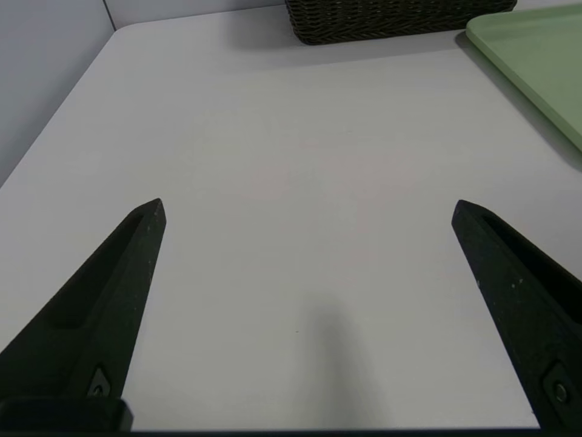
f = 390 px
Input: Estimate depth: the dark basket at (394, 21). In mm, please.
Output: 420
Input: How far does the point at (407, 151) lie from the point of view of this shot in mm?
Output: 286
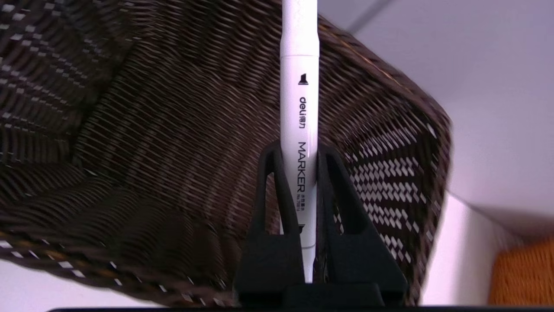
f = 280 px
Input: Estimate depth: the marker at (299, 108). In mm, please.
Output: 117
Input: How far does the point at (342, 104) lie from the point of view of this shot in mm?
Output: 257
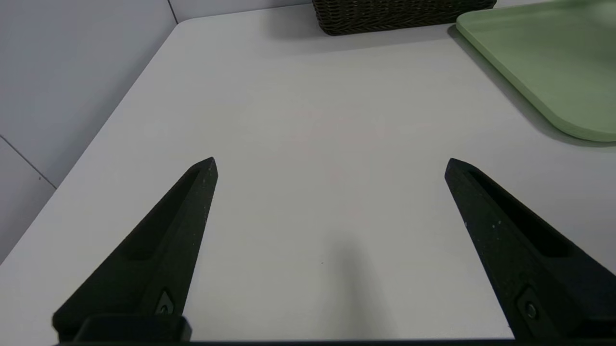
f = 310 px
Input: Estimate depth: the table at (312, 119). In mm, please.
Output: 299
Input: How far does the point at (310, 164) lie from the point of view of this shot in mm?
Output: 256
